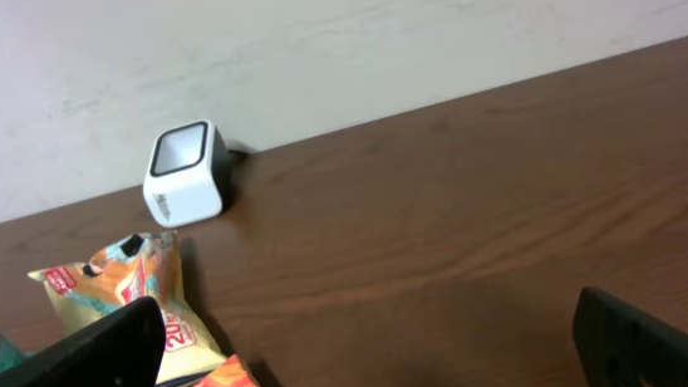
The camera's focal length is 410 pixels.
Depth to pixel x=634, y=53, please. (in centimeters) 54.4 cm
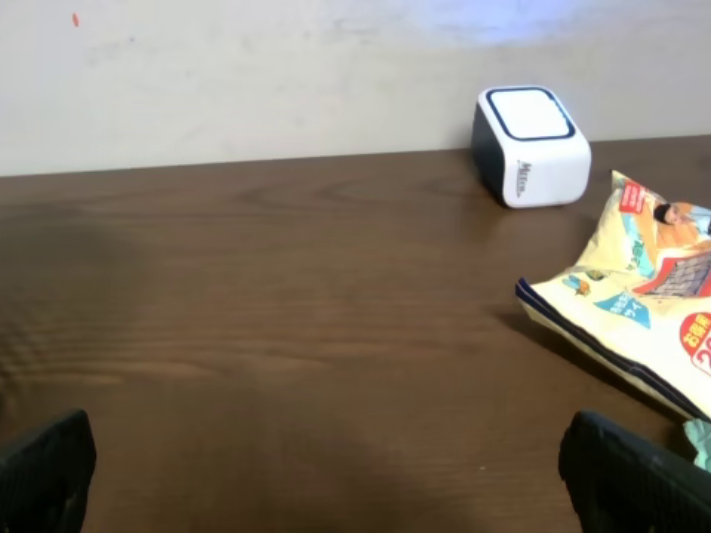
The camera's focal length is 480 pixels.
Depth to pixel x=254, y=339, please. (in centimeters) 33.4 cm
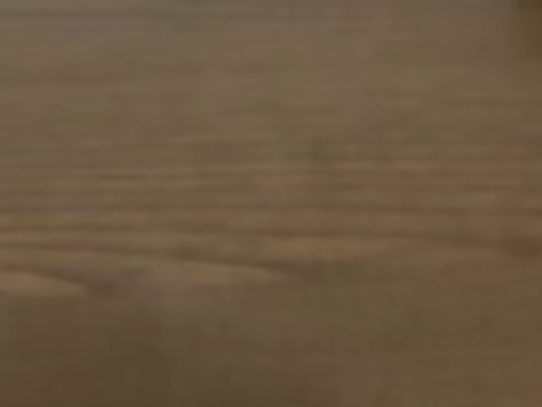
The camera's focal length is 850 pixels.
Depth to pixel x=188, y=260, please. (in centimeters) 32.9 cm
